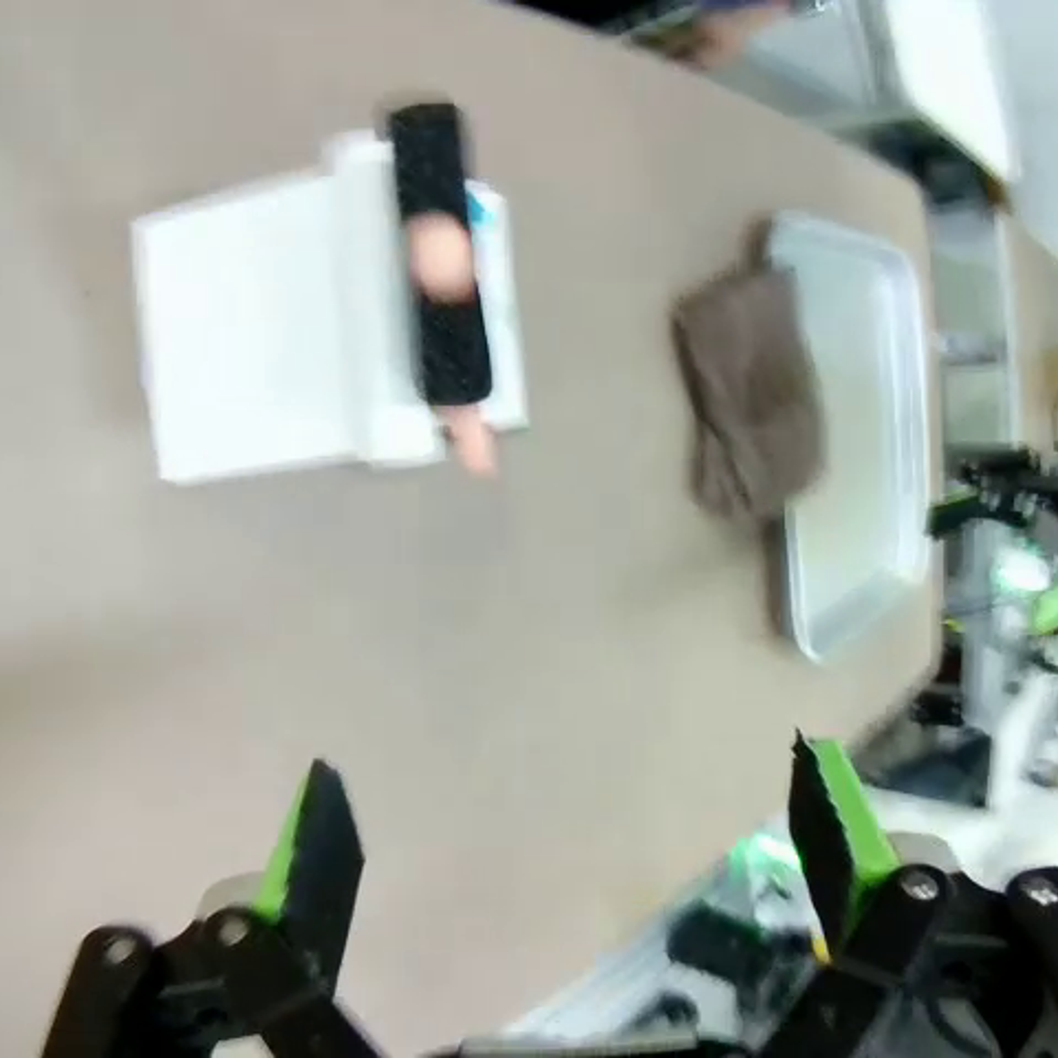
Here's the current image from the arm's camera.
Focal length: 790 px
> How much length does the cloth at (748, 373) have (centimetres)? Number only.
17.6
